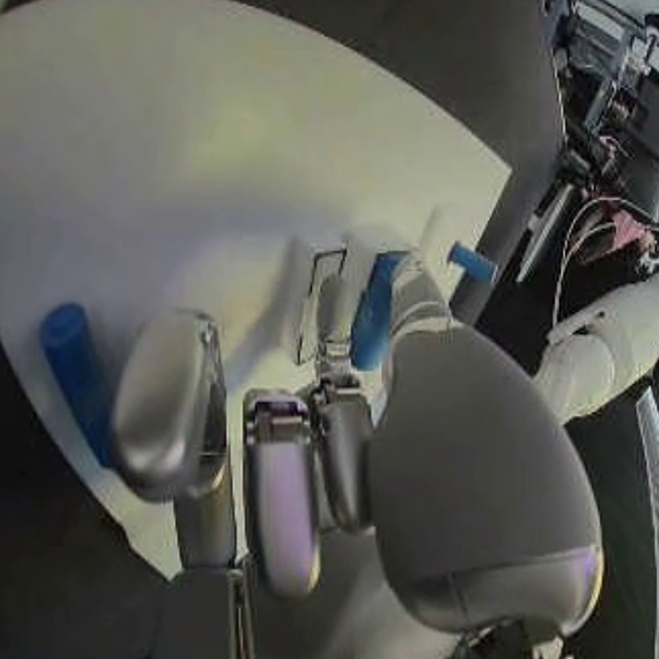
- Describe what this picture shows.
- A grey robotic hand reaches over a pale table with a few blue objects on it, while a white robot arm and cluttered equipment appear at the right.
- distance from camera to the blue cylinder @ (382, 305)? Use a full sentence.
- Relative to the camera, the blue cylinder @ (382, 305) sits at a depth of 5.7 in.
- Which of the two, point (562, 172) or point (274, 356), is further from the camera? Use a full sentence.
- Between point (562, 172) and point (274, 356), the greater distance from the camera belongs to point (562, 172).
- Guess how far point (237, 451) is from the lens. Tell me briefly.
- Point (237, 451) has a depth from the camera of 6.6 in.
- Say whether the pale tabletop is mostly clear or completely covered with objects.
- The pale tabletop is mostly clear, especially in its far part.
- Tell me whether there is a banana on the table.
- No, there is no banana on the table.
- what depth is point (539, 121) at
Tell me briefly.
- The camera sees point (539, 121) at a depth of 9.7 in.
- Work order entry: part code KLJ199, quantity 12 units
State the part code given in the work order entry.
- The part code is KLJ199.
